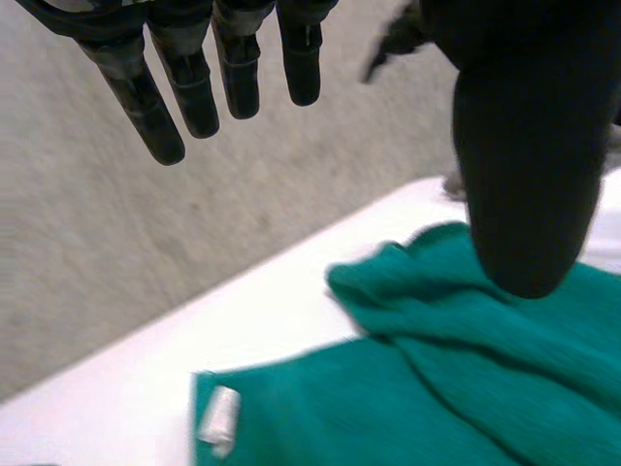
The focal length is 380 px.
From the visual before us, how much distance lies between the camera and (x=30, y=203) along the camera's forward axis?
54.5 centimetres

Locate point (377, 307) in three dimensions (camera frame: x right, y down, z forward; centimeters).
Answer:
(6.5, 6.9, 37.2)

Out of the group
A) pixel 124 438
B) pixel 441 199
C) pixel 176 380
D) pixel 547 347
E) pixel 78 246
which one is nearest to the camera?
pixel 547 347

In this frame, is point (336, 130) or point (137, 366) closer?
point (137, 366)

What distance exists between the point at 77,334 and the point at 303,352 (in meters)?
0.412

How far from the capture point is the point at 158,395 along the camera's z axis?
411 millimetres

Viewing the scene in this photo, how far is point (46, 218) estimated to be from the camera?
0.557m

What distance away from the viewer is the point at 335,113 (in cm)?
83.2

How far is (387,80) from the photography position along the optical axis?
912 mm

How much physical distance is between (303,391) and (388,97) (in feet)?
2.586

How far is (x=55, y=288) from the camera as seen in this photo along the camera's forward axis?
1.861 feet

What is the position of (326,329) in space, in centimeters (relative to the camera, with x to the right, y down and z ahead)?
(1.6, 10.3, 41.9)

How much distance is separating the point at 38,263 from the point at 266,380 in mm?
427

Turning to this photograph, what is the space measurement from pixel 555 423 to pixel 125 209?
2.016ft

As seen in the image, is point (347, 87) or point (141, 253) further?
point (347, 87)

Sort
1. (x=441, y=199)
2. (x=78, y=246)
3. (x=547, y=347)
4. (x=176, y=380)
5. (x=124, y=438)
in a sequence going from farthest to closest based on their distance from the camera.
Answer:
1. (x=441, y=199)
2. (x=78, y=246)
3. (x=176, y=380)
4. (x=124, y=438)
5. (x=547, y=347)

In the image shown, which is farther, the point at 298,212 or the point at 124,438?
the point at 298,212

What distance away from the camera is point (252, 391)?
13.11 inches

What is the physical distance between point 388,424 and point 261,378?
13.7 centimetres

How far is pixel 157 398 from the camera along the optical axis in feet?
1.336

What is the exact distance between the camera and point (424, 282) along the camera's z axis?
0.328 meters

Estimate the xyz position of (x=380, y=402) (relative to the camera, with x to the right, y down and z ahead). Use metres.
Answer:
(0.050, 0.119, 0.272)

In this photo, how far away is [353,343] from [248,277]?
378mm
